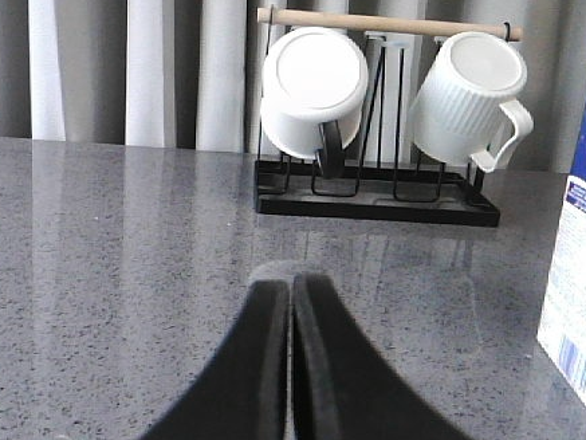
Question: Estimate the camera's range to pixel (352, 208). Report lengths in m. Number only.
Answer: 0.593

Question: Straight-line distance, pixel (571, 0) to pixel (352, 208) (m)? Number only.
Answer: 0.413

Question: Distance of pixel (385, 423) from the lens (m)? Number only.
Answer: 0.072

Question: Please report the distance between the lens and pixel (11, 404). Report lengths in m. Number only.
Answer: 0.322

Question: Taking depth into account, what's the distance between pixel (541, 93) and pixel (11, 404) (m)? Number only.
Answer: 0.706

